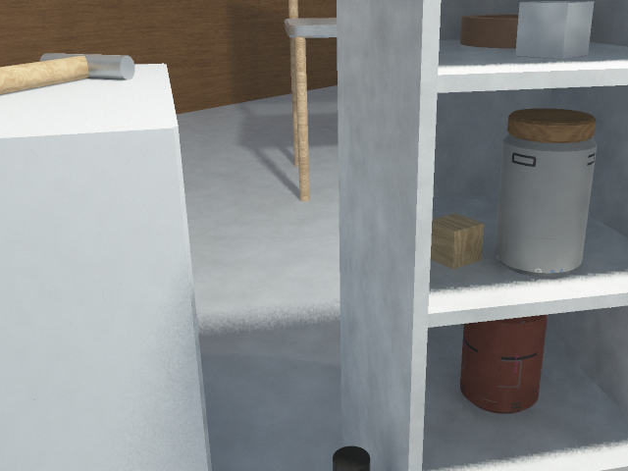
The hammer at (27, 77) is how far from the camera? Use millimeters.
673 mm
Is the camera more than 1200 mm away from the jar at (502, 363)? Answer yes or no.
No
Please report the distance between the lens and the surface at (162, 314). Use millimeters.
535 mm
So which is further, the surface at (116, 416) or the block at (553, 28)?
The surface at (116, 416)
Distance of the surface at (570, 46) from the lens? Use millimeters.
472 mm
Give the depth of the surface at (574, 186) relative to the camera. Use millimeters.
476 mm
